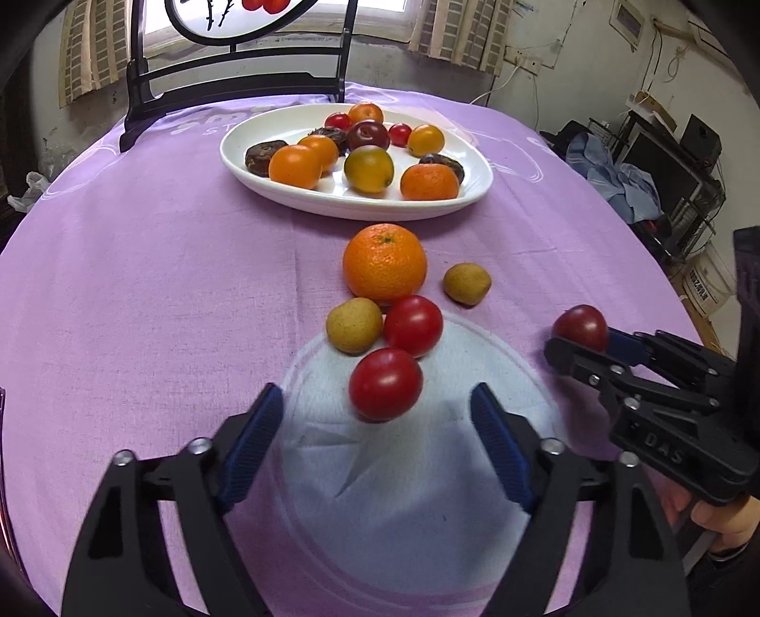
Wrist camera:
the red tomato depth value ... 11 centimetres.
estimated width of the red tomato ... 3 centimetres.
